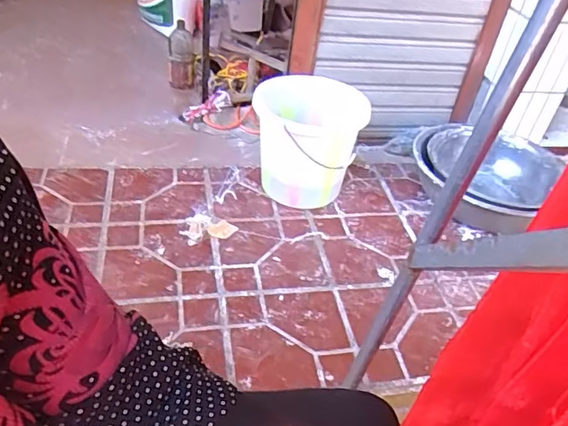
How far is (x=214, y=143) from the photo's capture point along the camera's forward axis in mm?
2020

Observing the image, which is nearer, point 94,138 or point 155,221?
point 155,221

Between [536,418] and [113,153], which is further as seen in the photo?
[113,153]

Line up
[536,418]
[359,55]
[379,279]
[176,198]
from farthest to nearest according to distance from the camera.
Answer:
[359,55]
[176,198]
[379,279]
[536,418]

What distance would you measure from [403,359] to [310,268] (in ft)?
1.237

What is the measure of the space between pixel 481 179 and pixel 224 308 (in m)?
1.175

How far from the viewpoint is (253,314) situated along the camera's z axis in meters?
1.293

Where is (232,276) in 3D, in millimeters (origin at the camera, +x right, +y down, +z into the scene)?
(-142, 177, 1391)

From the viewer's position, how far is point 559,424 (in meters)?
0.320

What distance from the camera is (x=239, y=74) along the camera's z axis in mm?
2219

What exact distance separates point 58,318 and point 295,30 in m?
1.669

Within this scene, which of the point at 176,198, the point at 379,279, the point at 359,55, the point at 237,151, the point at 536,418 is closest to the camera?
the point at 536,418

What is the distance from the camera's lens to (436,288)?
143.8 centimetres

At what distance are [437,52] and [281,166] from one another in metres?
0.815

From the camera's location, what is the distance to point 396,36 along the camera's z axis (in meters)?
1.847

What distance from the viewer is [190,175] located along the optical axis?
70.00 inches

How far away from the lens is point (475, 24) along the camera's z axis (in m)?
1.864

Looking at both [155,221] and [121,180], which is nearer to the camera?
[155,221]

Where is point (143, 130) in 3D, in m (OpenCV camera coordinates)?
(-0.553, -0.324, 2.009)

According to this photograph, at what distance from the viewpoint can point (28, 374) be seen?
0.249 m

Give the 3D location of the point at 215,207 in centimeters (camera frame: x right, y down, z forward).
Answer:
(-21.9, -1.7, 163.0)

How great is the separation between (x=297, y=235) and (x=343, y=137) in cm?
33.9

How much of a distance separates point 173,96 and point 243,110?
1.343 ft
